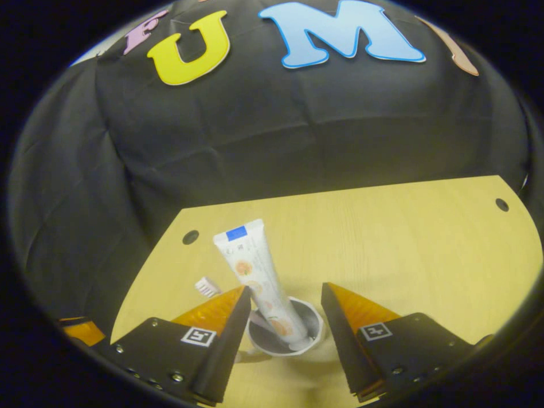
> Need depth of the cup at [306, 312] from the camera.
The depth is 15.7 cm.
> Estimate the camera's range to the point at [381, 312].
8.0 cm, roughly.
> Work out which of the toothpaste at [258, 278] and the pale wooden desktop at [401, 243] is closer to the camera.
The nearer one is the toothpaste.
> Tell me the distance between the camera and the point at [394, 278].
About 22.5 cm.
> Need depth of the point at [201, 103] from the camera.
It's 42.3 cm away.
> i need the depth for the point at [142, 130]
It's roughly 50.5 cm from the lens.
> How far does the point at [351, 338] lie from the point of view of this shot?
6.4 cm.
